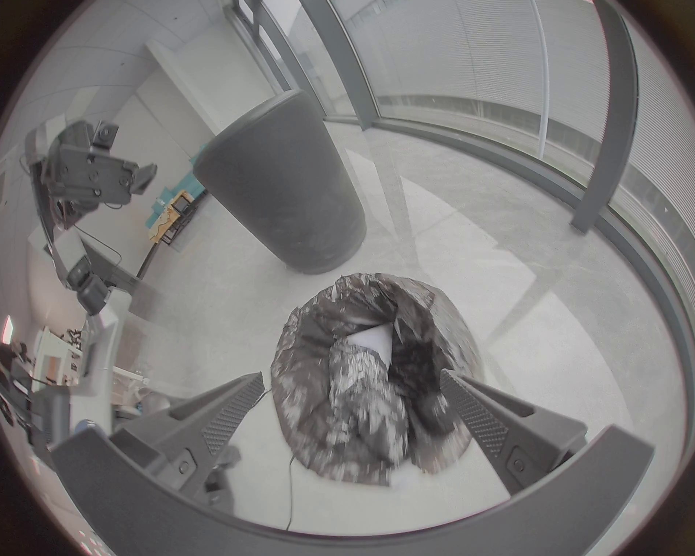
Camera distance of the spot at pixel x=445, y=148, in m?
Around 0.664 m.
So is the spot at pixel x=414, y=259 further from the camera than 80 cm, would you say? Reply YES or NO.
NO
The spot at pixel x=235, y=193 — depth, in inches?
About 12.8 in from the camera.
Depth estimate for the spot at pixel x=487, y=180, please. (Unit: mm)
It's roughly 487 mm from the lens.
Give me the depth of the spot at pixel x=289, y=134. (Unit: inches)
Looks like 10.7 in.
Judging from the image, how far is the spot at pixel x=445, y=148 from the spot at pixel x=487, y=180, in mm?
Around 301 mm.
